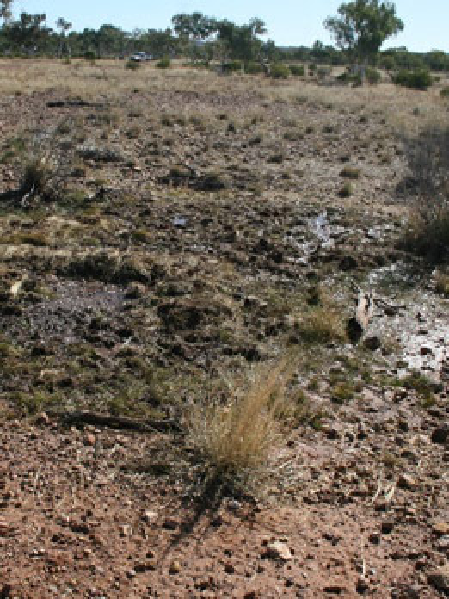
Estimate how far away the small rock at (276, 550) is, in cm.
326.4
